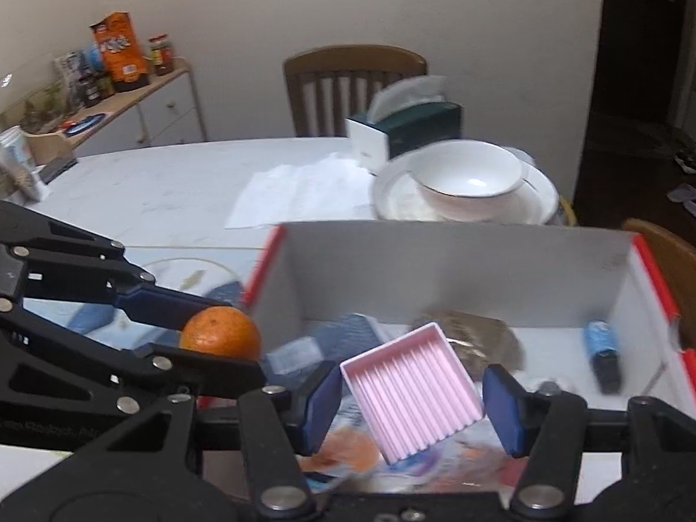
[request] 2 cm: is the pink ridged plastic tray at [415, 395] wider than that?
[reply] Yep
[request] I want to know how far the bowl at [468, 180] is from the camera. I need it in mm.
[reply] 459 mm.
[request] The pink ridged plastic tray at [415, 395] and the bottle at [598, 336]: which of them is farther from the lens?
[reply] The bottle is the farther one.
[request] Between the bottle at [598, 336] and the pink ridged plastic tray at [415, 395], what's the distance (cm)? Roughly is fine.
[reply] Best guess: 24 cm.
